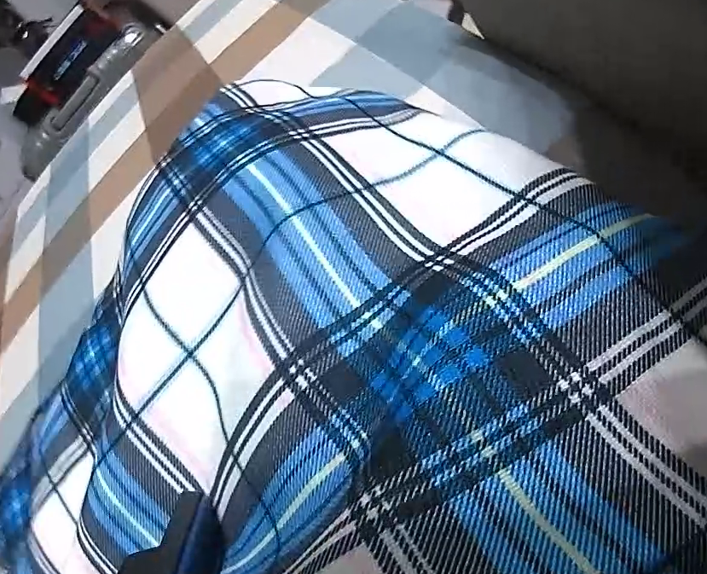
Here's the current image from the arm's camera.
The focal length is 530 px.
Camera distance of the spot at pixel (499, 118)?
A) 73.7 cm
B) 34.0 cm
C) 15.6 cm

C

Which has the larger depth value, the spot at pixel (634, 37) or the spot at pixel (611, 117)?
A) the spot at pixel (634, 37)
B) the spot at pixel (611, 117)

B

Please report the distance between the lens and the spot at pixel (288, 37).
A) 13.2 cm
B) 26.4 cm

B

